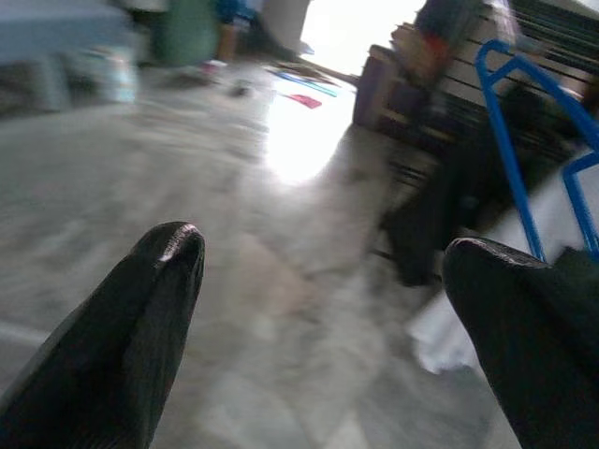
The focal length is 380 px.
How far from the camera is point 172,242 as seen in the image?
3.27 inches

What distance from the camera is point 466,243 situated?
0.306ft

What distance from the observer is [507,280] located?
0.077 metres

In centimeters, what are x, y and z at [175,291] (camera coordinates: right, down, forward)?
(-2.6, 1.4, 7.7)

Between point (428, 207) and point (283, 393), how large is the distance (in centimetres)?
56.4

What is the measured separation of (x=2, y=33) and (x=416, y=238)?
2.544 feet

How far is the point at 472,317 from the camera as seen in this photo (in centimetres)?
8.9

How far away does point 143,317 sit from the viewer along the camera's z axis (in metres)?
0.063

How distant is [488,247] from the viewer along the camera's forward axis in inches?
3.43

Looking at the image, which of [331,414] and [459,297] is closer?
[459,297]

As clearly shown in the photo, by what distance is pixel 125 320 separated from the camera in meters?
0.061

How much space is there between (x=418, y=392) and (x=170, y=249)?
1102 mm

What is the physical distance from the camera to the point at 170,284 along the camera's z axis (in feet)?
0.245

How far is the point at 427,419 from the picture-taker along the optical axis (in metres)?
0.973

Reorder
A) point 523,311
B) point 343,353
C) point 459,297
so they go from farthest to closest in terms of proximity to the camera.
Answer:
point 343,353 → point 459,297 → point 523,311

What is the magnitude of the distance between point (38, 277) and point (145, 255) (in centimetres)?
108.8

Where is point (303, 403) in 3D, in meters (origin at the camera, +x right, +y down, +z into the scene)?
(-0.004, 0.438, 0.918)

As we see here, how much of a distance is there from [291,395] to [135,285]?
95.1 cm

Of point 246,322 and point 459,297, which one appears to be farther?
point 246,322

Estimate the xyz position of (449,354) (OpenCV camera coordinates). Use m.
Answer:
(0.339, 0.310, 0.896)

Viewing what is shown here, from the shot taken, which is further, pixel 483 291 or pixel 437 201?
pixel 437 201

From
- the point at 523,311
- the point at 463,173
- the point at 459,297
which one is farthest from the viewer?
the point at 463,173
